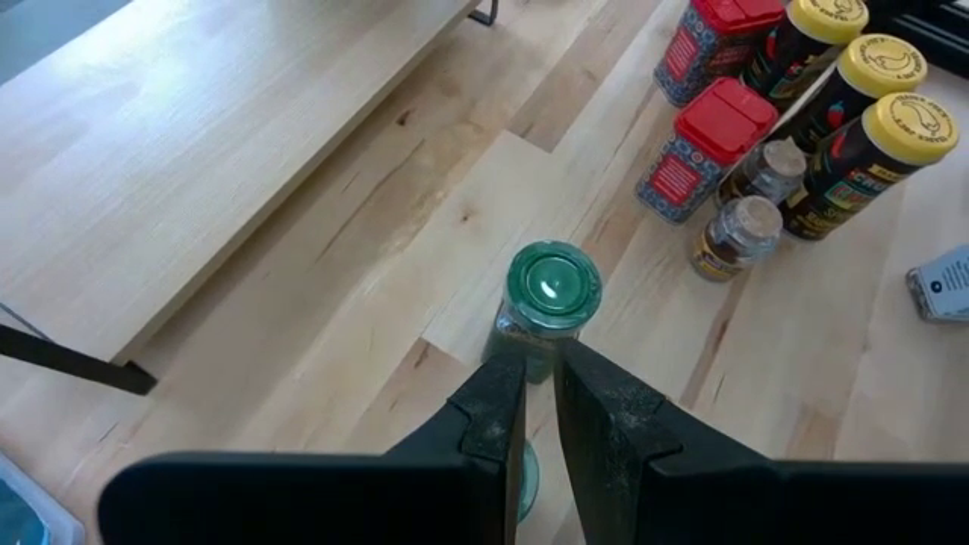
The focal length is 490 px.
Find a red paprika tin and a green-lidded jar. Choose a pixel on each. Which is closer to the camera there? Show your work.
Red paprika tin: at (729, 118), depth: about 31.3 cm
Green-lidded jar: at (553, 282), depth: about 22.4 cm
Compare the depths: 22.4 < 31.3
Answer: green-lidded jar
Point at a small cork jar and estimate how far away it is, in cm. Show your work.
Pixel: (738, 239)
Edge pixels: (702, 274), (773, 204)
Apparent span = sqrt((773 - 702)^2 + (274 - 204)^2) = 100 px
Physical span: about 6.5 cm
Distance = focal length * physical span / apparent span = 490 * 6.5 / 100 = 31.9 cm
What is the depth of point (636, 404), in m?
0.07
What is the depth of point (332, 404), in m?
0.30
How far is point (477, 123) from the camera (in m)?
0.40
